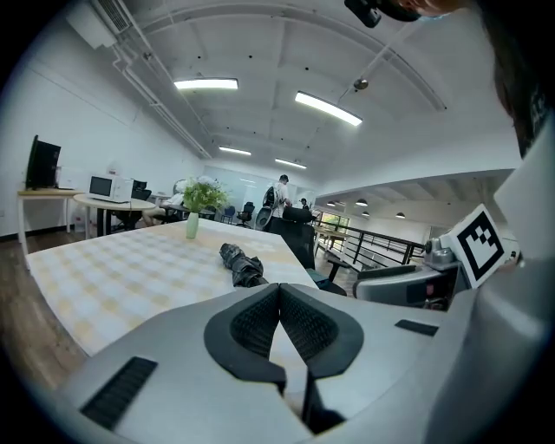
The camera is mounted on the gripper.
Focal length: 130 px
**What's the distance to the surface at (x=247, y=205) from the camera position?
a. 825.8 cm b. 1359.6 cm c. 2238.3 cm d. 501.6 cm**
d.

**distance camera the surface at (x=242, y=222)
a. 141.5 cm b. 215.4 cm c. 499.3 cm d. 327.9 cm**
c.

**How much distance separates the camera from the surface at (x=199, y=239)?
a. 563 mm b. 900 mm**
a.

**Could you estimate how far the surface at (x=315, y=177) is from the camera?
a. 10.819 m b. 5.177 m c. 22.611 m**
b.

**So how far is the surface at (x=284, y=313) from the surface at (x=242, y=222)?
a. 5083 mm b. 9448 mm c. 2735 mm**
a.

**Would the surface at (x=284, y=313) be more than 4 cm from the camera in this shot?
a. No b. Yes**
b.

